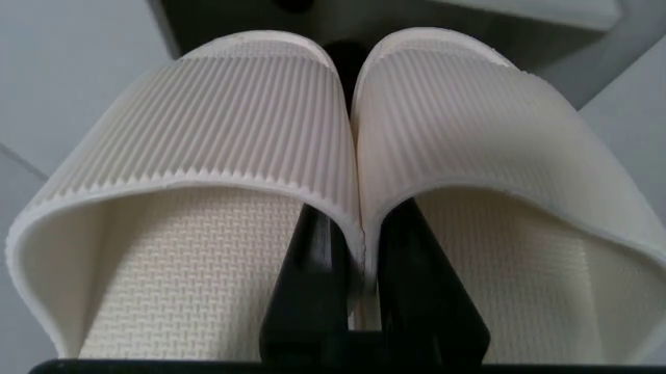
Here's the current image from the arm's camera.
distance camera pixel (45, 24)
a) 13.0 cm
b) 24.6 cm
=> b) 24.6 cm
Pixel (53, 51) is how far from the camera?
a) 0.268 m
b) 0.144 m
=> a) 0.268 m
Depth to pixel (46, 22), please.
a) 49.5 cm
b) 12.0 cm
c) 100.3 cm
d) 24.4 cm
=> d) 24.4 cm
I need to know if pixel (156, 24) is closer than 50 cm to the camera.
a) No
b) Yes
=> b) Yes
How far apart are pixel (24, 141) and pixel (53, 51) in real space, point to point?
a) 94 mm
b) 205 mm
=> b) 205 mm
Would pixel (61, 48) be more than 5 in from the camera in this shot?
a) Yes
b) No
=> a) Yes
